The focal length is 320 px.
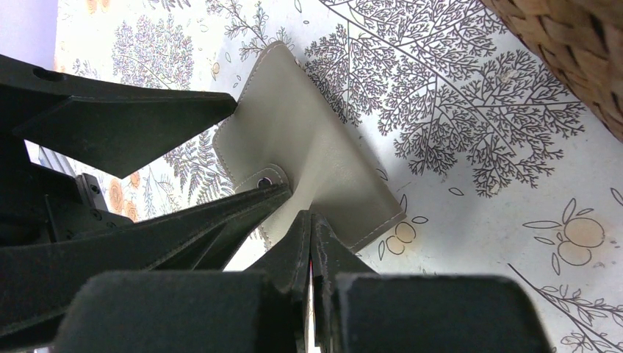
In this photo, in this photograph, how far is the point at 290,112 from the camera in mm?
156

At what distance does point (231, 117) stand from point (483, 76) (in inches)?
5.04

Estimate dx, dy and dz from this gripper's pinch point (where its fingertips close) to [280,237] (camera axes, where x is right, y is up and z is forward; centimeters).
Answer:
(-1.7, -1.2, 1.9)

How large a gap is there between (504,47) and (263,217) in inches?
4.68

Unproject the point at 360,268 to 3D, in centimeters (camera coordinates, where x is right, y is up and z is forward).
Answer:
(1.2, -2.3, 8.2)

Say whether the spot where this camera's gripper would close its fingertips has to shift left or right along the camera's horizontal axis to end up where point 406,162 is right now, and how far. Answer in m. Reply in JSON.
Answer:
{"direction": "right", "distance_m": 0.040}

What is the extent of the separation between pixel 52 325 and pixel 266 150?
109mm

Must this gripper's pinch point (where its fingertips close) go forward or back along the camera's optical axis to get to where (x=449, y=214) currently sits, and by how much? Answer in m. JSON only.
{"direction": "back", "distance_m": 0.022}

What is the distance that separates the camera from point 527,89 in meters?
0.108

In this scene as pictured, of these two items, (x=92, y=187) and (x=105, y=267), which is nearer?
(x=105, y=267)

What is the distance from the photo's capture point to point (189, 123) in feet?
0.550

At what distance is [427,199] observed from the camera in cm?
13.2

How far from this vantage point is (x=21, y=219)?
107 mm

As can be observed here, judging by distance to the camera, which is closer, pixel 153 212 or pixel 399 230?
pixel 399 230

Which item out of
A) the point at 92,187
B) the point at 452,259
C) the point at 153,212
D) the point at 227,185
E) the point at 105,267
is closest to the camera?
the point at 105,267

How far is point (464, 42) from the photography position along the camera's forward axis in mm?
119

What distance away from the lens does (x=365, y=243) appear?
138mm

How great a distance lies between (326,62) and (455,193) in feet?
0.286

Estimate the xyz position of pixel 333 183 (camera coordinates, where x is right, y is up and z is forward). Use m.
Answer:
(0.008, -0.001, 0.145)

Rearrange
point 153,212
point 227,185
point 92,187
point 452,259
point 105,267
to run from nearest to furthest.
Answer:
point 105,267, point 452,259, point 92,187, point 227,185, point 153,212

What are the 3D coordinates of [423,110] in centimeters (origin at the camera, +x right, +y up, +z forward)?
(4.5, 2.9, 13.0)

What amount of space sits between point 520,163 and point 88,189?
0.634 feet

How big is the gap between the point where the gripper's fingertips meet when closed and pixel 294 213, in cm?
1.4

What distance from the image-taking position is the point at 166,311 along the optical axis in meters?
0.031

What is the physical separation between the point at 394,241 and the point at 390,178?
29mm

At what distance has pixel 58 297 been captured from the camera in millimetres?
81
